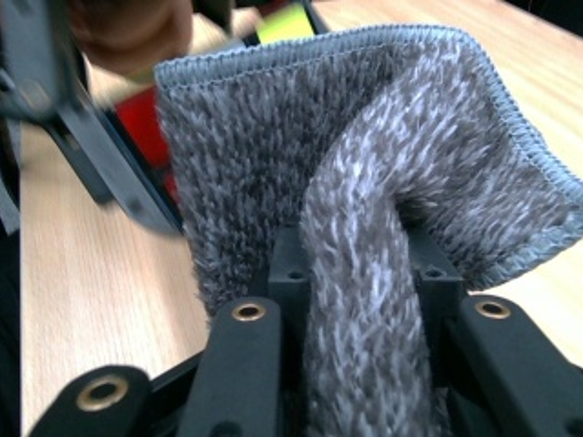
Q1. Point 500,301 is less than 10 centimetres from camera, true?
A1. yes

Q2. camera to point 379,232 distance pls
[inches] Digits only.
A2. 2.9

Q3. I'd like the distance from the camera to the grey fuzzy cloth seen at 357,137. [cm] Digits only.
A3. 8.3

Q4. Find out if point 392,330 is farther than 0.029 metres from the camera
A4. yes

